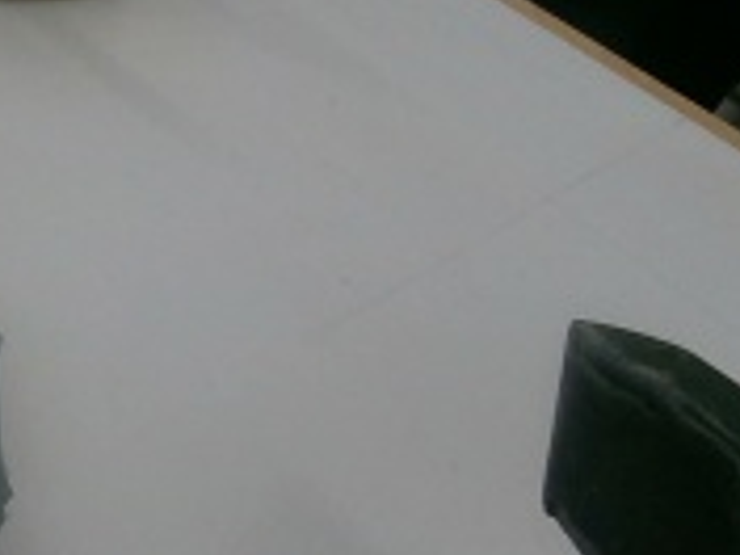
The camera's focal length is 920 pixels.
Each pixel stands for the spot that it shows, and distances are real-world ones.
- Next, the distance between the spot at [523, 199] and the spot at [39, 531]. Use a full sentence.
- A string stretched from the spot at [523, 199] to the spot at [39, 531] would measure 20.4 cm.
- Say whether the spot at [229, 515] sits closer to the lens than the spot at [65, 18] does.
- yes
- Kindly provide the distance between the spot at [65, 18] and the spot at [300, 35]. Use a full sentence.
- The straight-line distance between the spot at [65, 18] and the spot at [300, 35] is 9.1 cm.
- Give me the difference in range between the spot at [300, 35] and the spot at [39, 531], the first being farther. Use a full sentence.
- Along the viewing axis, the spot at [300, 35] lies beyond the spot at [39, 531] by 19.6 cm.
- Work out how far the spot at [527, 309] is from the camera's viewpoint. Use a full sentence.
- From the look of it, the spot at [527, 309] is 25.2 cm from the camera.
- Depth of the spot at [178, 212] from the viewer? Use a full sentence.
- The spot at [178, 212] has a depth from the camera of 21.8 cm.
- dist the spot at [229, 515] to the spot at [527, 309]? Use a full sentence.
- Measured in 3D, the distance from the spot at [229, 515] to the spot at [527, 309] is 12.0 cm.
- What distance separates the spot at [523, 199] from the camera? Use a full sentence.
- The camera is separated from the spot at [523, 199] by 30.3 cm.
